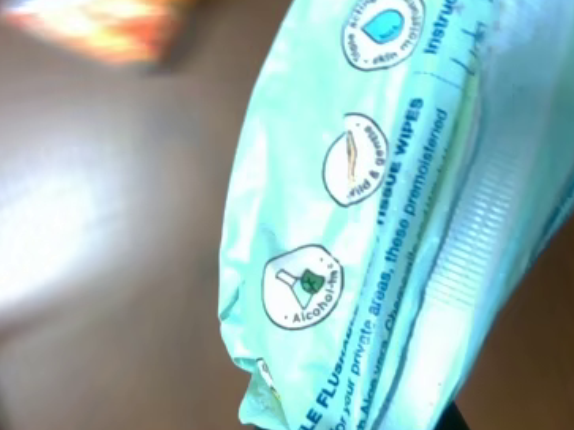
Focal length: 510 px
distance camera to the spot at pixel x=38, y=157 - 0.331 meters
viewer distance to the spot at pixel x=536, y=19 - 0.067 meters
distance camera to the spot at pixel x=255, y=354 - 0.076 meters
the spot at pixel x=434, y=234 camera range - 0.065 meters
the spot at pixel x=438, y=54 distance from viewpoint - 0.067 meters
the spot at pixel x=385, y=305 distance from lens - 0.065 meters
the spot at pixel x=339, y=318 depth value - 0.068 meters
